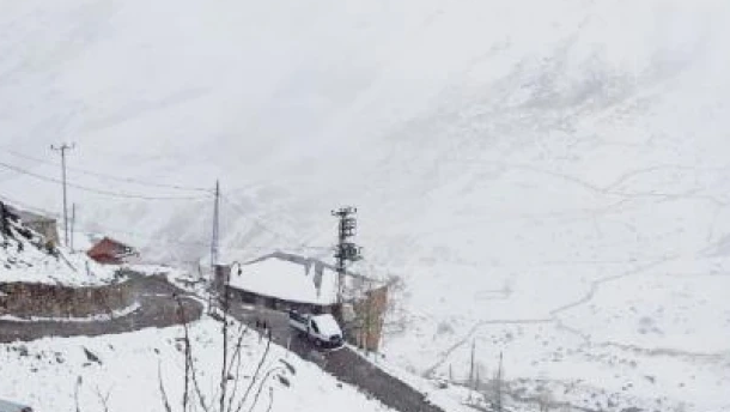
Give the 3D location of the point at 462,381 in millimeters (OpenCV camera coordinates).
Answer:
(6813, 12245, 64599)

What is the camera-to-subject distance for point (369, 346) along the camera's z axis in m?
55.4

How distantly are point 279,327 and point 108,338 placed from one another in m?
15.7

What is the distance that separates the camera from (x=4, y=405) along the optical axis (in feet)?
44.9

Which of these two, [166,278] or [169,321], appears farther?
[166,278]

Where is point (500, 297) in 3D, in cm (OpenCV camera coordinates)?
(1130, 763, 7730)

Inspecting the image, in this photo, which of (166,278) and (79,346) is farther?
(166,278)

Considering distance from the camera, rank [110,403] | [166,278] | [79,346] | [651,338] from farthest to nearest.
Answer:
[651,338] → [166,278] → [79,346] → [110,403]

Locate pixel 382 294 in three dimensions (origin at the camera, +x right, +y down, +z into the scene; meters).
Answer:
(1.12, 5.65, 59.75)

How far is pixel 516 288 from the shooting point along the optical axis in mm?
78424

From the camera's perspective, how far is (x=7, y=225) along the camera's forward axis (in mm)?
37153

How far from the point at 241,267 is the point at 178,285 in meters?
9.18

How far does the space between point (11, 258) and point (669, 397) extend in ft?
142

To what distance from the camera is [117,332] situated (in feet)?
111

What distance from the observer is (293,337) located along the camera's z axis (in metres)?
44.7

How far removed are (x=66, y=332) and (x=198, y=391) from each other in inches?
1061

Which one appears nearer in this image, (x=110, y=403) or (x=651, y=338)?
(x=110, y=403)

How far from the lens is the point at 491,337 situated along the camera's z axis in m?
71.1

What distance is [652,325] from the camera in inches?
2787

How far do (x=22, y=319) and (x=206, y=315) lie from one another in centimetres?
820

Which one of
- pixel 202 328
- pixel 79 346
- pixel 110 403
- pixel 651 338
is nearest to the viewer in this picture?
pixel 110 403

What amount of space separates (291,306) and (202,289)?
6.45 m

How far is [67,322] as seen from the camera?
34.3 metres
